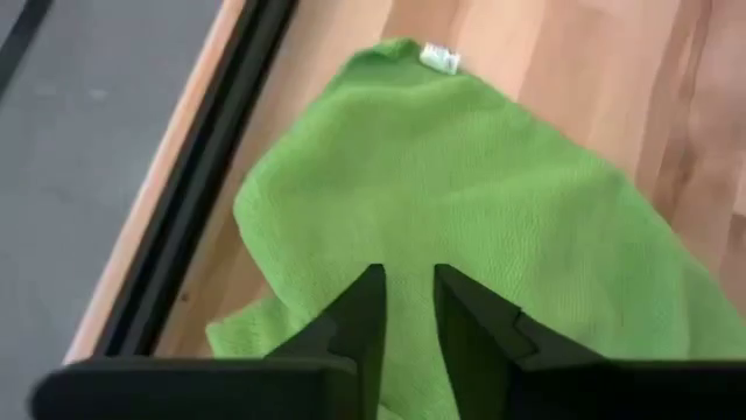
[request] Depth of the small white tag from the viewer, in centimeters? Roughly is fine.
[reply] About 21 cm.
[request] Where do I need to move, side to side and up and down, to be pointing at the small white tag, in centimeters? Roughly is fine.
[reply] Right by 3 cm and up by 7 cm.
